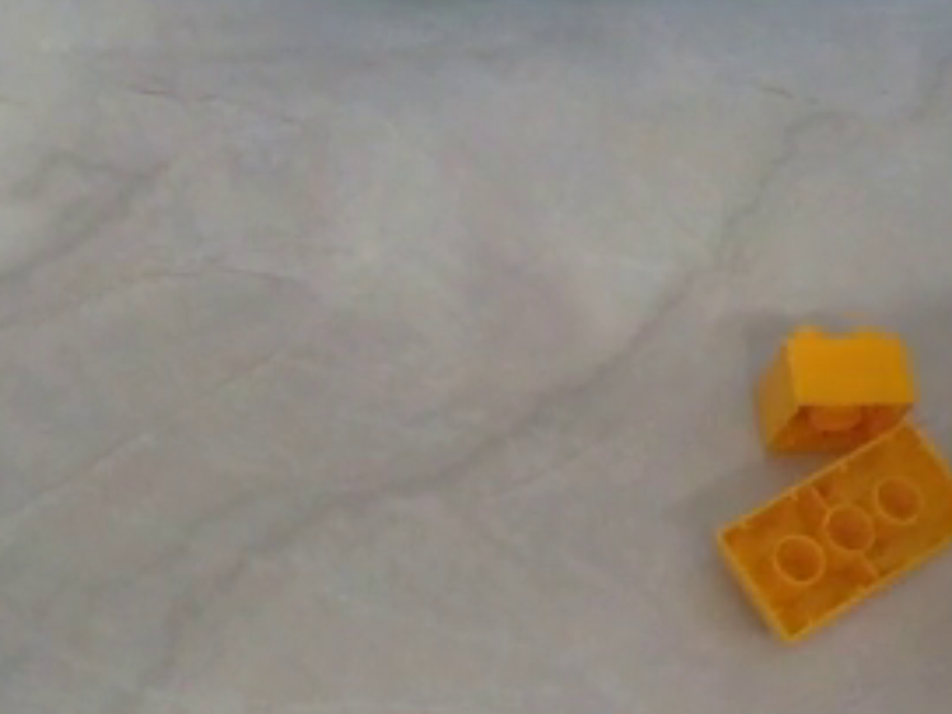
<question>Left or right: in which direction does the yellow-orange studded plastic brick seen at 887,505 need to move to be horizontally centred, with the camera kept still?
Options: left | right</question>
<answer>left</answer>
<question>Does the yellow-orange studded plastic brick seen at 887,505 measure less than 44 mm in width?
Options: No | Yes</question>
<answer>Yes</answer>
